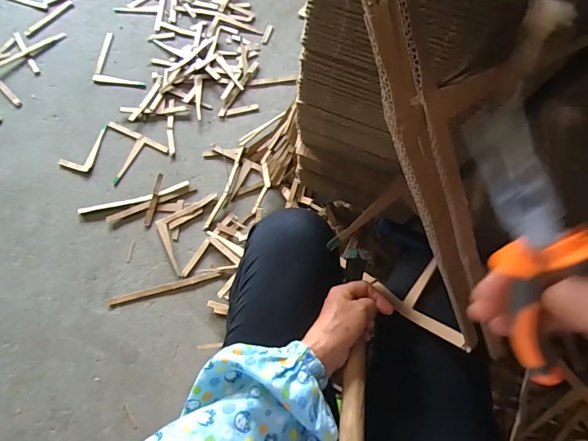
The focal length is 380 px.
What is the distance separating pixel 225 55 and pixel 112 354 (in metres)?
0.768

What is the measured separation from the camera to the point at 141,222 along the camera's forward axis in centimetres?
87.5

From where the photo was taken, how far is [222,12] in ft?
3.426

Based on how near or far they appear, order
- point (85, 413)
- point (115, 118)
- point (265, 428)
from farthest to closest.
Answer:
1. point (115, 118)
2. point (85, 413)
3. point (265, 428)

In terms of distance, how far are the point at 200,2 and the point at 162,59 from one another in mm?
202

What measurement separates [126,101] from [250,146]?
1.095ft

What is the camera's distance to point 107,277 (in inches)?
33.34

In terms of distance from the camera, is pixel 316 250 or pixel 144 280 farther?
pixel 144 280

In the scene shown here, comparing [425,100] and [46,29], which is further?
[46,29]

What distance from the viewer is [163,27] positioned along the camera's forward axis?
1.028 metres

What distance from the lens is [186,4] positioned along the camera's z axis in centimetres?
104.8

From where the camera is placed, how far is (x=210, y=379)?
401mm

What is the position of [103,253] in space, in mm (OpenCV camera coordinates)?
(-431, 75, 862)

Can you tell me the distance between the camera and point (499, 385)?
2.248 ft

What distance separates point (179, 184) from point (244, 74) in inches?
13.23

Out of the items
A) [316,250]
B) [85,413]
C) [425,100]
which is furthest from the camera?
[85,413]

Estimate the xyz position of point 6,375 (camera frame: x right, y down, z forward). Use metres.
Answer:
(-0.596, 0.321, 0.788)

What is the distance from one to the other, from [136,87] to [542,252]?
1006 mm

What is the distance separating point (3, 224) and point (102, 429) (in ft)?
1.648

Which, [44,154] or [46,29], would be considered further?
[46,29]

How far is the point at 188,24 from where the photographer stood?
3.383ft

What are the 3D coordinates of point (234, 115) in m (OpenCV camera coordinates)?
(-0.150, -0.266, 0.963)

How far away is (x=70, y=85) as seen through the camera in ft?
3.183
